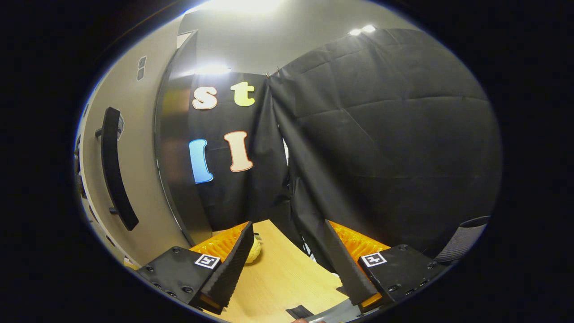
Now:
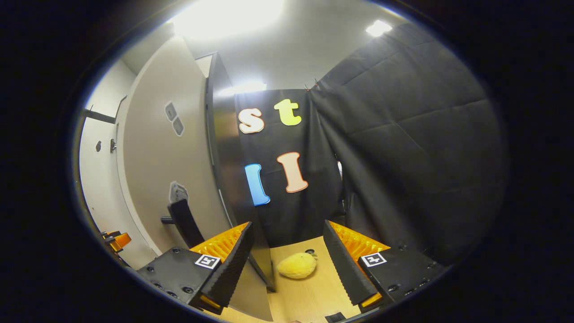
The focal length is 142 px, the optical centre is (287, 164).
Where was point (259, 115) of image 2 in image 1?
[214, 94]
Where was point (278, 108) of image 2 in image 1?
[234, 89]
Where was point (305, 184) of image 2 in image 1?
[250, 164]
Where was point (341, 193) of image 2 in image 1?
[286, 175]
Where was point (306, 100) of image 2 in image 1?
[264, 85]
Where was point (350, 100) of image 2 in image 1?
[305, 86]
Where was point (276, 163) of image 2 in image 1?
[222, 141]
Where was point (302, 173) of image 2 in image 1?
[247, 153]
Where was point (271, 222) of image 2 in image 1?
[214, 202]
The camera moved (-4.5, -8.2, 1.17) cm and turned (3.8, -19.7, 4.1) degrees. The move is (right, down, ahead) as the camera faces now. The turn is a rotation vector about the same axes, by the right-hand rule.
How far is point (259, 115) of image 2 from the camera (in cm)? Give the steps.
Match in image 1: (214, 94)
Lens distortion: too large to triangulate
Estimated depth ~ 96.8 cm
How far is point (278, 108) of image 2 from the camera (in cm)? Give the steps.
Match in image 1: (234, 89)
Lens distortion: too large to triangulate
Estimated depth ~ 103.7 cm
